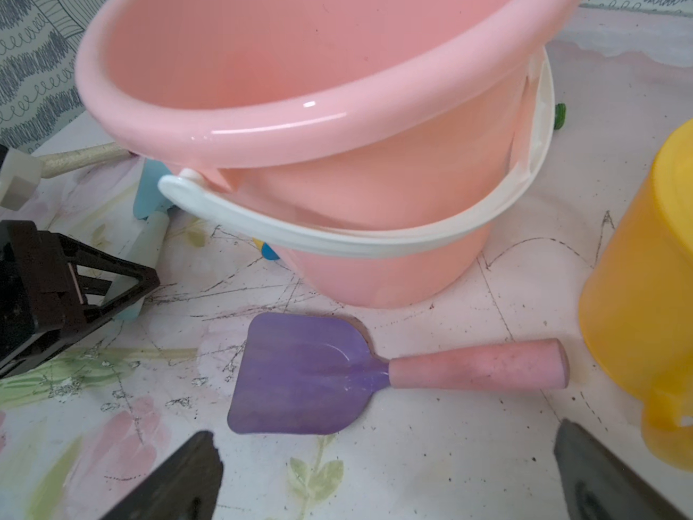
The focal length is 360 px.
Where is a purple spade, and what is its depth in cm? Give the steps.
Pixel: (311, 374)
Endpoints: (238, 373), (567, 376)
Size in the image = √((567 - 238)² + (376 - 373)²) = 329 px
Physical size ≈ 20.0 cm
Distance from the camera = focal length × physical size / size in the image = 360 × 20.0 / 329 = 21.9 cm
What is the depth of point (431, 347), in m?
0.243
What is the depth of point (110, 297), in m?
0.270
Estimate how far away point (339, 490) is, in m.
0.209
